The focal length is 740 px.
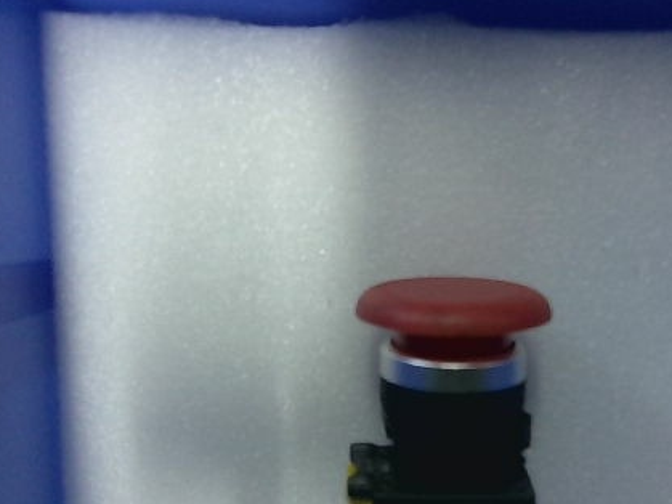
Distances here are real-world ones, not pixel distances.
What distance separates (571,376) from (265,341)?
7.1 centimetres

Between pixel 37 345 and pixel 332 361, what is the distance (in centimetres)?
6.3

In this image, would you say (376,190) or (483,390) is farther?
(376,190)

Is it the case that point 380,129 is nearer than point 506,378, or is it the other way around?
point 506,378

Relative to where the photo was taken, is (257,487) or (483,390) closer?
(483,390)

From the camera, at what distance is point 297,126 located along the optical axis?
0.551 feet

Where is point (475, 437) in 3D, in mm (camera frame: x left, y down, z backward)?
(-27, 36, -140)

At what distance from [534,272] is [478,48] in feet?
0.17

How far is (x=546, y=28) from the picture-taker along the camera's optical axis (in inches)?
6.50

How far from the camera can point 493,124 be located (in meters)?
0.17

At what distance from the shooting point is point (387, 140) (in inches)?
6.58

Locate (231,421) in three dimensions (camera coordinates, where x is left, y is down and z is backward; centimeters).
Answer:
(2.4, 3.9, -17.2)

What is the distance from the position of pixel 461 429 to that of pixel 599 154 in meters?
0.07

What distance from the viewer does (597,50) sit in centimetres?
16.4

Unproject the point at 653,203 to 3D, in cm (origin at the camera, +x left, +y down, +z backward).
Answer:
(-7.2, -1.1, -16.4)

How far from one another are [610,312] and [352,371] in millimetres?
61

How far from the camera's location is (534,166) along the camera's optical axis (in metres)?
0.17

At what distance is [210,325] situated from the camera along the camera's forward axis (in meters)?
0.17

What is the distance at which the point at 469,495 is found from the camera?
139mm

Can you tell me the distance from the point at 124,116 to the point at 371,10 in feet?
0.19

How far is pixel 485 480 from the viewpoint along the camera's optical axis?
0.464ft
